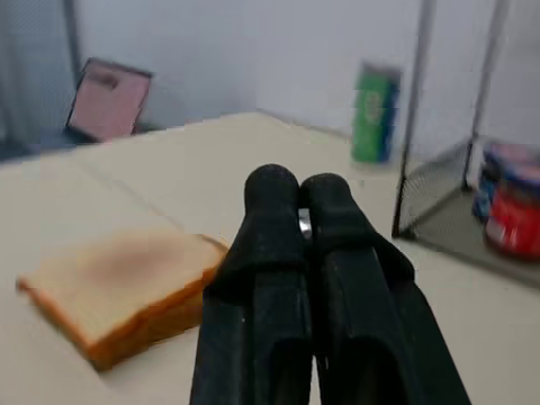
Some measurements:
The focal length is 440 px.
Can I get the width of the bread slice? Tell me briefly.
The bread slice measures 0.136m across.
Guess how far the bread slice is from the lens. Tell me briefly.
Seen from the camera, the bread slice lies at a depth of 0.303m.
